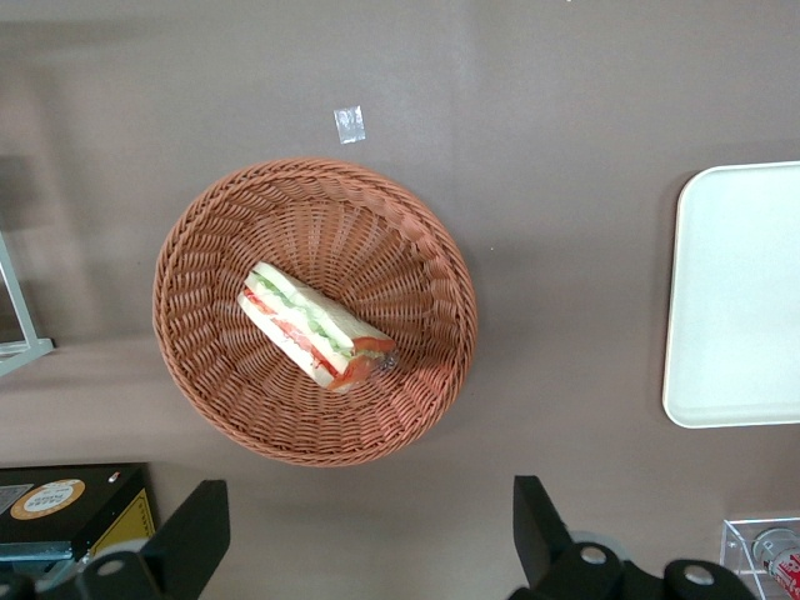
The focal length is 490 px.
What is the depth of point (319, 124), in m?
0.451
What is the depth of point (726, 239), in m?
0.461
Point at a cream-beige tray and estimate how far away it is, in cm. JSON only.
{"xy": [738, 301], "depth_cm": 47.7}
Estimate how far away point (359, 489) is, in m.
0.553
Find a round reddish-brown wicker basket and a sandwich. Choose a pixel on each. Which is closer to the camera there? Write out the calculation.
Round reddish-brown wicker basket: at (214, 376), depth ≈ 48.8 cm
Sandwich: at (314, 328), depth ≈ 39.7 cm
Compare the depths: 39.7 < 48.8
Closer: sandwich
